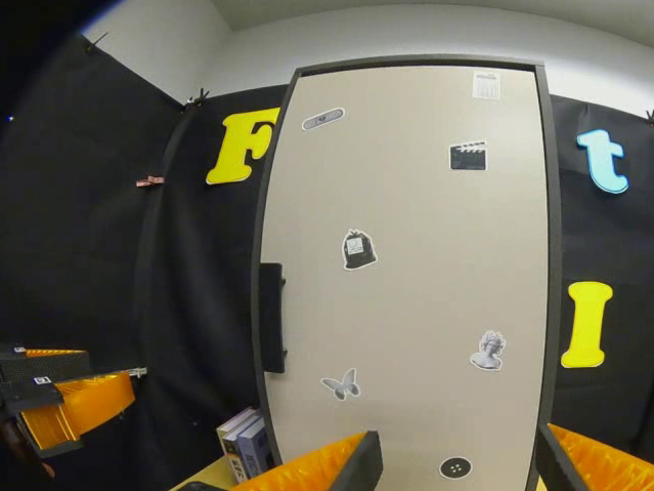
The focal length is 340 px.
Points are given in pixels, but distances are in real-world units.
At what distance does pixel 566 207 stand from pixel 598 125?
376 millimetres

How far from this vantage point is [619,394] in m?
0.591

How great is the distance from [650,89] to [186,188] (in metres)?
1.998

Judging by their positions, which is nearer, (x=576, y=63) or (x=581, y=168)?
(x=581, y=168)

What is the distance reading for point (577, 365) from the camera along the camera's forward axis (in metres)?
0.669

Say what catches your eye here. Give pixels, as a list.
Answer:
- dark vertical handle (269,318)

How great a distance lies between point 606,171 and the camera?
705mm

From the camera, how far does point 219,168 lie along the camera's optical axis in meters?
1.014

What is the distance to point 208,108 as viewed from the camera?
1.084 m

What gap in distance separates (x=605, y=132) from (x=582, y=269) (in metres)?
0.530

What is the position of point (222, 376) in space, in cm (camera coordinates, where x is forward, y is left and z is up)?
(93.2, 36.1, -43.2)

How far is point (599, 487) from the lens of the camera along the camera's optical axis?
0.153 feet

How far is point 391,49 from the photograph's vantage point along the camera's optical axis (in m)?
1.174

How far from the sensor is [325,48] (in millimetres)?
1178

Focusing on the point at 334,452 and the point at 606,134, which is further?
the point at 606,134

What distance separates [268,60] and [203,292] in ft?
3.306

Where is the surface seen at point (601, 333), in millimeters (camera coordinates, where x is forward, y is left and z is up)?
(668, -772, -282)

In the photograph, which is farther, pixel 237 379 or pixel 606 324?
pixel 237 379
